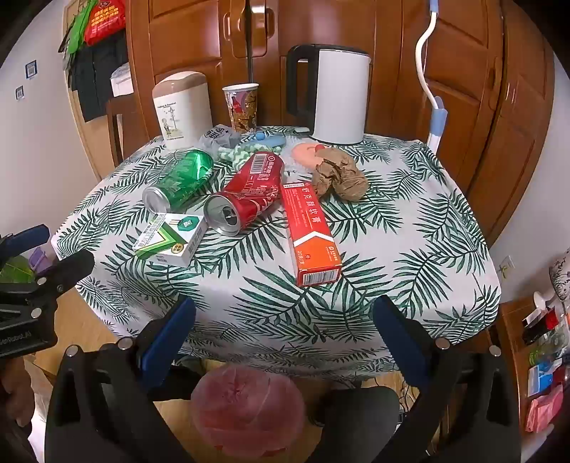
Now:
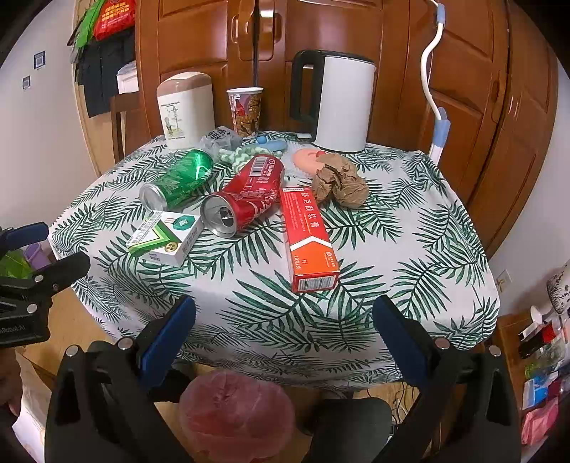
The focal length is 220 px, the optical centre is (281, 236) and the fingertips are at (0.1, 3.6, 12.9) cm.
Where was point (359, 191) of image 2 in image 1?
[359, 184]
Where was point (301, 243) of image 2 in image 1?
[304, 238]
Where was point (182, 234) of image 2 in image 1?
[187, 235]
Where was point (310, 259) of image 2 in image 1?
[313, 254]
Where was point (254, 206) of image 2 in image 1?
[256, 204]
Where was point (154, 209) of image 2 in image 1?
[157, 212]
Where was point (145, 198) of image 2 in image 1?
[148, 201]
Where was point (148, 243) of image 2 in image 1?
[154, 245]
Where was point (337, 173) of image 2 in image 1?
[336, 167]
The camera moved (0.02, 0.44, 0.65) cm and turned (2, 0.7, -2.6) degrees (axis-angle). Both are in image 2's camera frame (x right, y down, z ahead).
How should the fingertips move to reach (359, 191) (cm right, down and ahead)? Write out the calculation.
Same point in image 1: (359, 184)
Lens distortion: small
Without the rotation = (359, 184) rotated by (-2, -0.7, 2.6) degrees = (358, 196)
Parallax in y = 196 - 191 = 5 px, too small to triangulate
Estimated depth: about 26.2 cm
Right of the camera: about 9.9 cm
Down from the camera: about -5.7 cm
Offset = (right, down, depth) - fingertips = (9.9, -5.7, 26.2) - (0.1, 3.6, 12.9) = (9.8, -9.3, 13.3) cm
Between the fingers? no
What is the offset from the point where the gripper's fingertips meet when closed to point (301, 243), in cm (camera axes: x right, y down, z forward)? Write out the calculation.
Same point in image 1: (304, 238)
Lens distortion: small
Without the rotation = (304, 238) rotated by (-2, -0.7, 2.6) degrees = (301, 247)
Parallax in y = 247 - 243 = 4 px, too small to triangulate
Estimated depth: about 20.9 cm
Right of the camera = (x - centre x) * depth / focal length = (301 - 281) * 20.9 / 220 = 1.9 cm
Down from the camera = (y - centre y) * depth / focal length = (243 - 236) * 20.9 / 220 = 0.7 cm
Offset = (right, down, depth) - fingertips = (1.9, 0.7, 20.9) - (0.1, 3.6, 12.9) = (1.8, -2.9, 8.0) cm
Between the fingers? no
